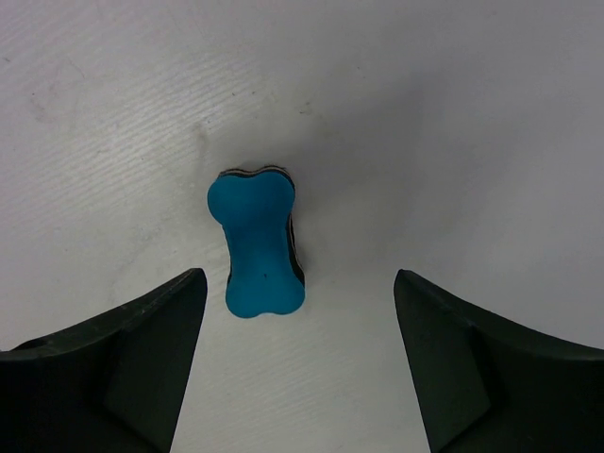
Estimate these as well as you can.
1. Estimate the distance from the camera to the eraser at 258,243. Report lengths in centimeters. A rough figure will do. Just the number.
17
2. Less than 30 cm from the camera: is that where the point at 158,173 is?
Yes.
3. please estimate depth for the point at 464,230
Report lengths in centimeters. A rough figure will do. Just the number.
19
